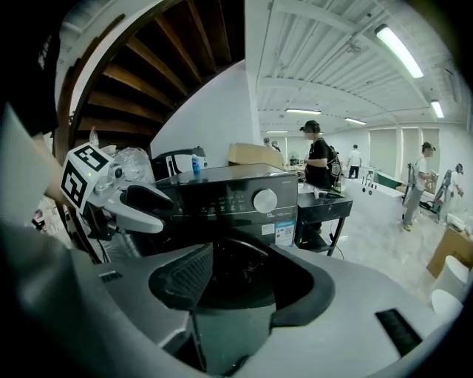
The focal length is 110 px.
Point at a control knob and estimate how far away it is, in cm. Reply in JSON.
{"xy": [264, 200], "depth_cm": 28.7}
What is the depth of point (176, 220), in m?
0.330
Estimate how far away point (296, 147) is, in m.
4.821
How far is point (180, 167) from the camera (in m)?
1.160
